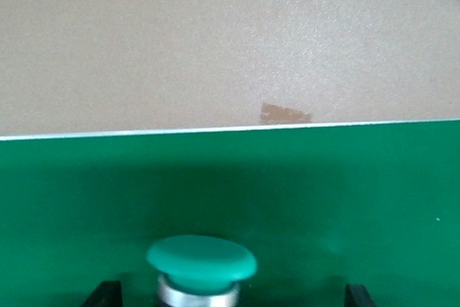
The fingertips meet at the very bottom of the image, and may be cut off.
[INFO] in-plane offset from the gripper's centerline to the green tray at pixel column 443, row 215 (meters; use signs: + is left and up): -0.083, +0.037
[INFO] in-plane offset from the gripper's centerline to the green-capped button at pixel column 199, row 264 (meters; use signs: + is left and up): +0.012, +0.023
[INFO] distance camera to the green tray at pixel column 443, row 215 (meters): 0.151
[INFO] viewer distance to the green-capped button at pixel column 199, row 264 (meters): 0.137
